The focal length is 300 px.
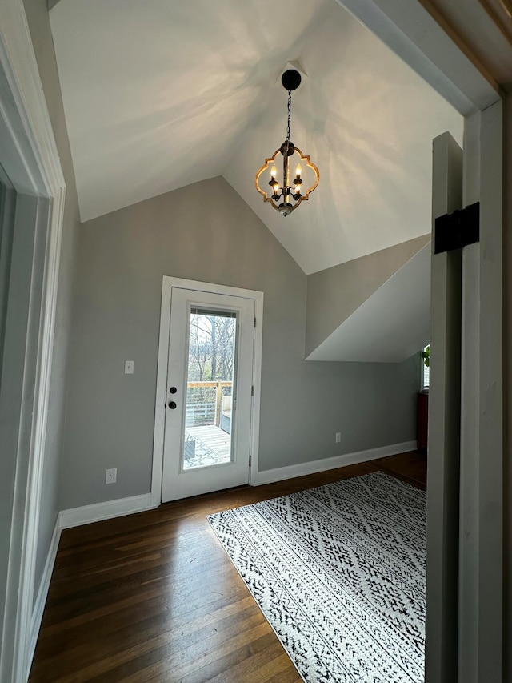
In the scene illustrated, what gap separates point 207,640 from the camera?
4.44 feet

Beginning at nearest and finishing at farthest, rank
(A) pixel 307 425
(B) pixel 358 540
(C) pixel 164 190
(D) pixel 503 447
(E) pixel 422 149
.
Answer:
(D) pixel 503 447 → (E) pixel 422 149 → (B) pixel 358 540 → (C) pixel 164 190 → (A) pixel 307 425

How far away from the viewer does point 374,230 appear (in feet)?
7.65

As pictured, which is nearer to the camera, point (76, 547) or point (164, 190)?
point (76, 547)

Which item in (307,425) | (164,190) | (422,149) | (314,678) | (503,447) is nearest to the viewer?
(503,447)

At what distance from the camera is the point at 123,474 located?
236cm

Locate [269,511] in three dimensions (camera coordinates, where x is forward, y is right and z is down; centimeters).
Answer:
(245, 11, 140)

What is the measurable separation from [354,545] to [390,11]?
2516 millimetres

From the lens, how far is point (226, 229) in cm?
282

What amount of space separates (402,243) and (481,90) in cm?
193

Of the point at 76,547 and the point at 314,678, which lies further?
the point at 76,547

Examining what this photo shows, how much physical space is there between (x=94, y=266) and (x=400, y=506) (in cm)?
322

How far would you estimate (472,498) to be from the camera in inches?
20.1

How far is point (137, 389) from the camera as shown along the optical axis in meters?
2.42

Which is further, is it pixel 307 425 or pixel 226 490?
pixel 307 425

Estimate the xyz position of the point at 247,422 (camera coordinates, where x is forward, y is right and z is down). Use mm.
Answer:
(2918, -83, 796)

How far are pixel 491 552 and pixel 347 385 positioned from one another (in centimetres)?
323

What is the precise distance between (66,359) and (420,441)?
4.34 meters

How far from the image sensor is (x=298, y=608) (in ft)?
5.00

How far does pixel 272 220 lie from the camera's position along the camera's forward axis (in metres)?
2.93

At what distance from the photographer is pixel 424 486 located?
3.03 meters

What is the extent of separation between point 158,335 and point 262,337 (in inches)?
40.2

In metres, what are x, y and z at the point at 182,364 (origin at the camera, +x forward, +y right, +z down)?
(2.60, -0.65, 0.20)
